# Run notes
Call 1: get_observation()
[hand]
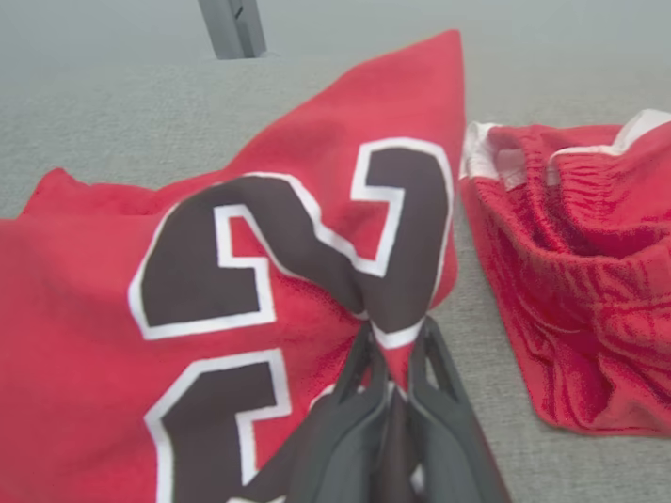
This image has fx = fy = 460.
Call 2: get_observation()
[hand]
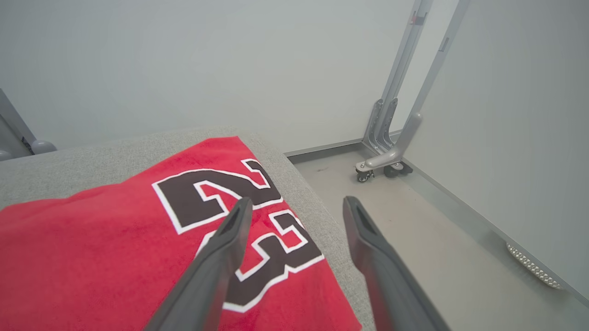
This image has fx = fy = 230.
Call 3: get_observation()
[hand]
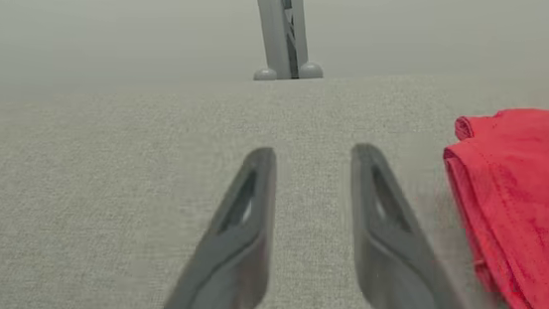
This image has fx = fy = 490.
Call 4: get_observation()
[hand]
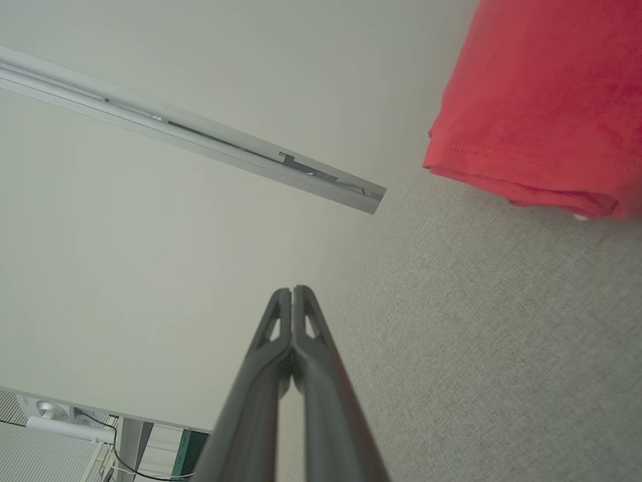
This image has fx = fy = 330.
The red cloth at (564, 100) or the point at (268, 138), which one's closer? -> red cloth at (564, 100)
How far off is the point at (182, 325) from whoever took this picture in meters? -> 0.864
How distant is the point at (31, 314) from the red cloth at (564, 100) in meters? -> 1.079
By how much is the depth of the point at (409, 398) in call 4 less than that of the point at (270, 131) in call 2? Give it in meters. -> 0.458
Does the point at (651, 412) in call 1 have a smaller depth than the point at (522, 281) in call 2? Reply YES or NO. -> YES.
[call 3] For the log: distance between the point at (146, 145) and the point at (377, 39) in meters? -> 0.472
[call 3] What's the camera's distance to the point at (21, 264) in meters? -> 0.315
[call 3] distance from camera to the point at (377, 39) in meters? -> 0.755
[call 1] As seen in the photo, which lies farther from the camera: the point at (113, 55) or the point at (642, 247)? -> point at (113, 55)
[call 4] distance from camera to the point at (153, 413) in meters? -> 0.996
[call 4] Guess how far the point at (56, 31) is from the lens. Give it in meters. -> 0.506
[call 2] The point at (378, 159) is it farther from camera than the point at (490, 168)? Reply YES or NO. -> YES.
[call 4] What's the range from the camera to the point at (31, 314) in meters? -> 0.759
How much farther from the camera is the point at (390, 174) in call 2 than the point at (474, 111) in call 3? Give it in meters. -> 0.387
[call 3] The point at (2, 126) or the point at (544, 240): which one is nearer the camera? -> point at (544, 240)
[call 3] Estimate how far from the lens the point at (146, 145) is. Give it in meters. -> 0.407
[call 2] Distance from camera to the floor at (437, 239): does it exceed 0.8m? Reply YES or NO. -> NO.
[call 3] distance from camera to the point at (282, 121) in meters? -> 0.420
